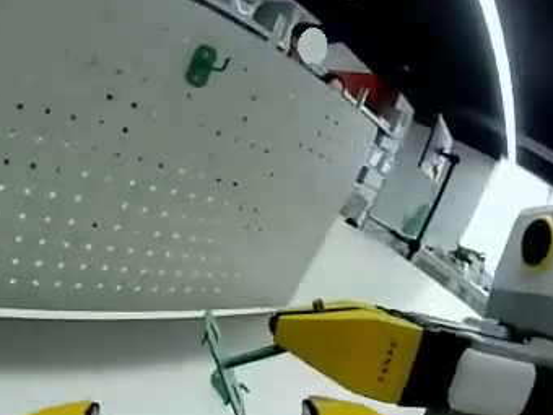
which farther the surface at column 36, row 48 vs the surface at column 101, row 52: surface at column 101, row 52
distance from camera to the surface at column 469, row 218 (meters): 4.8
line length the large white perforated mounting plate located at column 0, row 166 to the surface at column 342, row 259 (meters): 1.1
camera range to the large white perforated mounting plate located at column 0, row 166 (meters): 0.2
